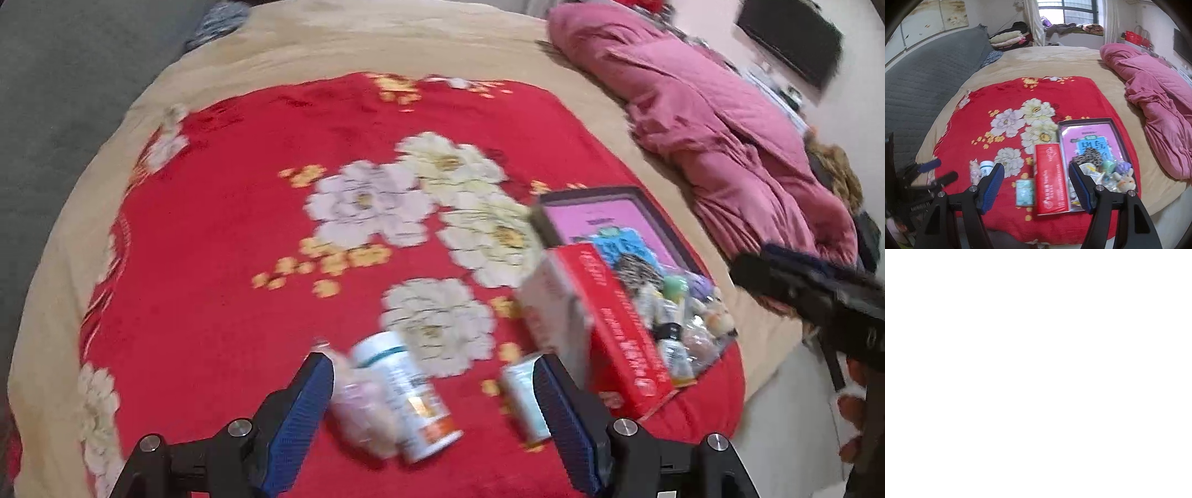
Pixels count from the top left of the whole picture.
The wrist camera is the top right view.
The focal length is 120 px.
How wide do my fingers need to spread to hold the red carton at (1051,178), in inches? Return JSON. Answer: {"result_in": 2.7}
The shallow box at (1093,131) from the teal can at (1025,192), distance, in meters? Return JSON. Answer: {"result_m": 0.318}
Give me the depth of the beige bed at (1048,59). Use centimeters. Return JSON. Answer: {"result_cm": 95.4}
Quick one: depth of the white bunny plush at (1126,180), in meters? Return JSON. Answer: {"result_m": 0.231}
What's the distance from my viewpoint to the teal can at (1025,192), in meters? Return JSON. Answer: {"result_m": 0.286}
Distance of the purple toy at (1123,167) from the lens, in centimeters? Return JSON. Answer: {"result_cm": 25.8}
